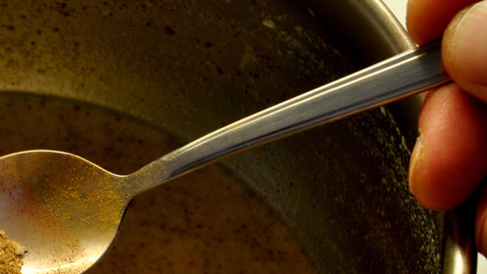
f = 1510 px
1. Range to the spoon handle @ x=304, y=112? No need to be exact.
0.32m.
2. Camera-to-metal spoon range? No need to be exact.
0.36m.
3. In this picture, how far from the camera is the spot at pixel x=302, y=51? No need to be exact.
0.36m.
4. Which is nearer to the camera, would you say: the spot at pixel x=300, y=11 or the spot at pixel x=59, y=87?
The spot at pixel x=300, y=11.
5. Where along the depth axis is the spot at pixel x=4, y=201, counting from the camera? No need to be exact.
0.37m.
